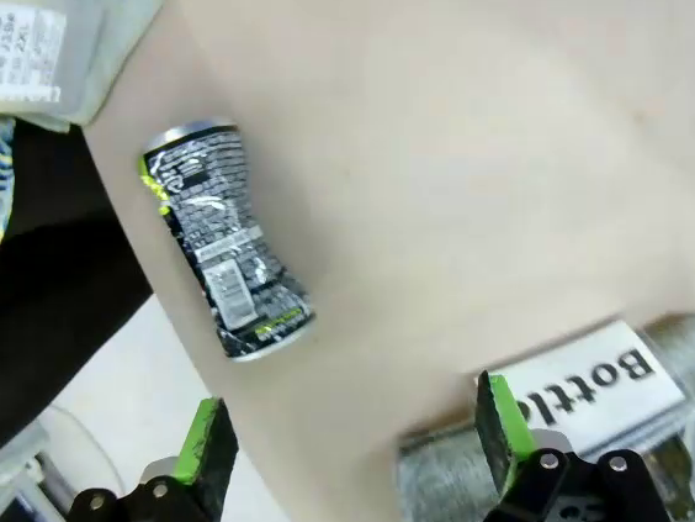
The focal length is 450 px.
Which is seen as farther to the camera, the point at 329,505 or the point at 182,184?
the point at 329,505

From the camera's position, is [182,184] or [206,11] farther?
[206,11]

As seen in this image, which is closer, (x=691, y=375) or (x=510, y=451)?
(x=510, y=451)

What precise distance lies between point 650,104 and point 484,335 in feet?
0.617

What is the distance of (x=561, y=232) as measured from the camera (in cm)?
24.6

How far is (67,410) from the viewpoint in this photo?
4.031 ft

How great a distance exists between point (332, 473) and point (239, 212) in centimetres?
18.7

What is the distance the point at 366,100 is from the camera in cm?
22.9

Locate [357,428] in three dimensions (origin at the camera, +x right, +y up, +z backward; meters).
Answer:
(0.007, -0.106, -0.270)

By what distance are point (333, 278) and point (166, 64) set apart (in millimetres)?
155

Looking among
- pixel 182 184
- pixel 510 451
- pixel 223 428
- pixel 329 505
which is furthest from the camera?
pixel 329 505

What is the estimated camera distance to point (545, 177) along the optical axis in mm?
239

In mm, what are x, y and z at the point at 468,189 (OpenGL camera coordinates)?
(68, 40, -240)

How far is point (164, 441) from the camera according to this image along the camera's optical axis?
125.6 cm

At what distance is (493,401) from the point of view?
12.1cm

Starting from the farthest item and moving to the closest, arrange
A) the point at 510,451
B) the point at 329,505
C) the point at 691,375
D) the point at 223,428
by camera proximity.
the point at 329,505, the point at 691,375, the point at 223,428, the point at 510,451

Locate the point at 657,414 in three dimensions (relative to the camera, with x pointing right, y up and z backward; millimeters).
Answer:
(175, -83, -196)

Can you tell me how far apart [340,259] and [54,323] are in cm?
23.8

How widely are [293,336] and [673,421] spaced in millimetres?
214

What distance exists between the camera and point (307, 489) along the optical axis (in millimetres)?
280

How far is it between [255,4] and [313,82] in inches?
2.25

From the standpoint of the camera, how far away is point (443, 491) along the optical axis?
21.6 cm

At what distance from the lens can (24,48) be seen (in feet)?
0.454
